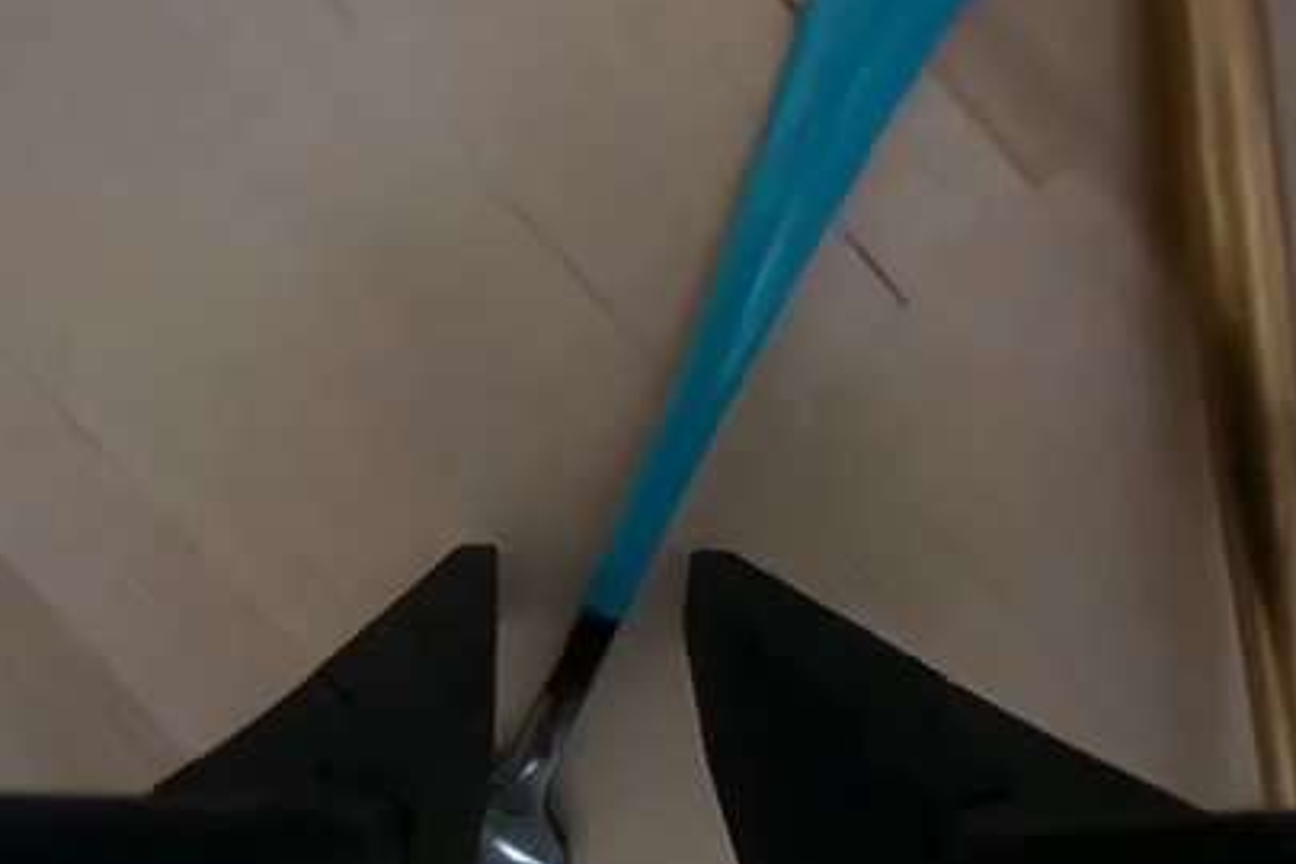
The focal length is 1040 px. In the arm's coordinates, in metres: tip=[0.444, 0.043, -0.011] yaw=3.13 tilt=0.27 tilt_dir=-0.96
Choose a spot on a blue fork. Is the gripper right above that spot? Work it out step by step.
Blue fork: at (833, 190)
Where the gripper would land: (614, 603)
Gap right in the picture ≈ 0.021 m
Gap up in the picture ≈ 0.042 m
Picture right, in the arm's axes = (cos(yaw), sin(yaw)) = (cos(3.13), sin(3.13)) = (-1.000, 0.012)
Picture up, in the arm's axes = (-sin(yaw), cos(yaw)) = (-0.012, -1.000)
Move = gap right × picture right + gap up × picture up = 0.021 × (-1.000, 0.012) + 0.042 × (-0.012, -1.000) = (-0.022, -0.042) m
Target = tip + move = (0.444, 0.043) + (-0.022, -0.042) = (0.422, 0.001) m
Distance to move = √((-0.022)² + (-0.042)²) = 0.047 m
Lined up (within 0.02 m)? 0.047 ≥ 0.02, so no
